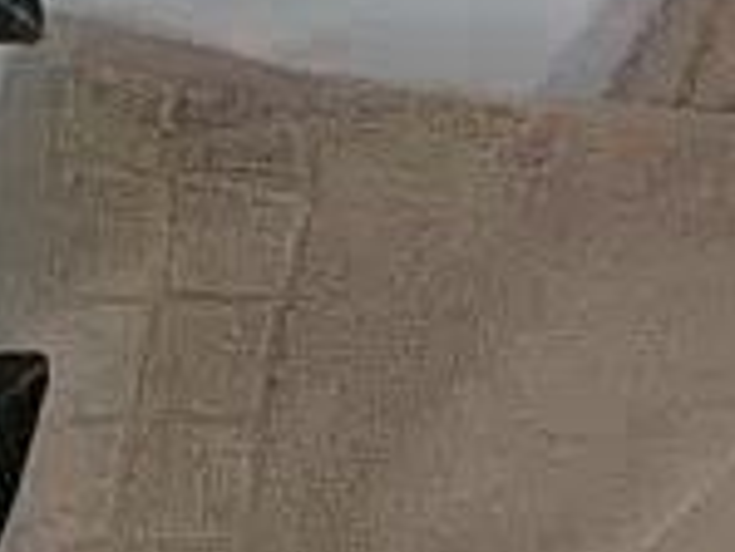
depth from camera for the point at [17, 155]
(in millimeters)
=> 236
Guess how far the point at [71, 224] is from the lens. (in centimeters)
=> 23.5
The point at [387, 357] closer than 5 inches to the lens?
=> No
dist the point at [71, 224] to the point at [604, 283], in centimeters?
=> 12.7
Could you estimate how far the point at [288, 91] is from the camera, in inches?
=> 9.5
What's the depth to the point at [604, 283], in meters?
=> 0.264
